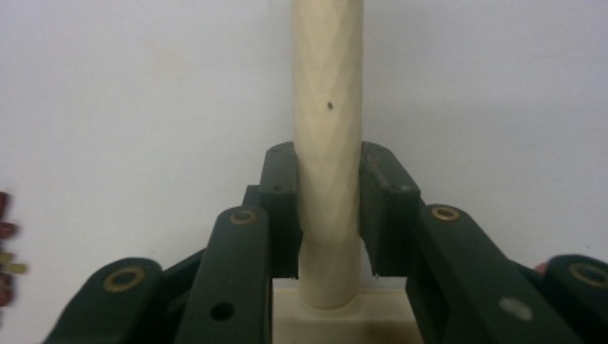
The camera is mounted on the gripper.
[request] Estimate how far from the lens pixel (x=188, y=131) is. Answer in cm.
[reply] 15.2 centimeters
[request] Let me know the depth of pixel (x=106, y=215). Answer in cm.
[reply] 15.0 centimeters
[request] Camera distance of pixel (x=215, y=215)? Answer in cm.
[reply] 13.9 centimeters
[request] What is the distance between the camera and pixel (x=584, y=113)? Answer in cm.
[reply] 12.0 centimeters
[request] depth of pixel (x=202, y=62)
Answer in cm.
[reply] 16.0 centimeters
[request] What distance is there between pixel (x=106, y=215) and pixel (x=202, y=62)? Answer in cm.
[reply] 9.0 centimeters
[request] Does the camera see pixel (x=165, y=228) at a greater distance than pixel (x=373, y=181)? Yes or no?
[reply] yes
